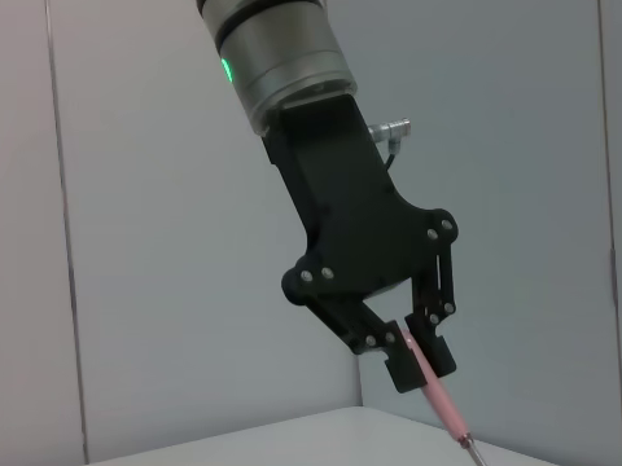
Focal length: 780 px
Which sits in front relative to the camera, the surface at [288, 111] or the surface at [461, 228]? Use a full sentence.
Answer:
In the comparison between the surface at [288, 111] and the surface at [461, 228], the closer to the camera is the surface at [288, 111].
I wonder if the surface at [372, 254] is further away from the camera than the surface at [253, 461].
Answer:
no
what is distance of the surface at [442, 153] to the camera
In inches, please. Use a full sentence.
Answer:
From where the picture was taken, the surface at [442, 153] is about 32.1 inches away.
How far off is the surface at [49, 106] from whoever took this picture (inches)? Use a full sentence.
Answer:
The camera sees the surface at [49, 106] at a depth of 33.5 inches.
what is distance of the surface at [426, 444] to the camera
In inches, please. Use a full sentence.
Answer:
Seen from the camera, the surface at [426, 444] lies at a depth of 31.5 inches.
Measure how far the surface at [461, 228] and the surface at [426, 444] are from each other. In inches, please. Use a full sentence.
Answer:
A string stretched from the surface at [461, 228] to the surface at [426, 444] would measure 8.9 inches.
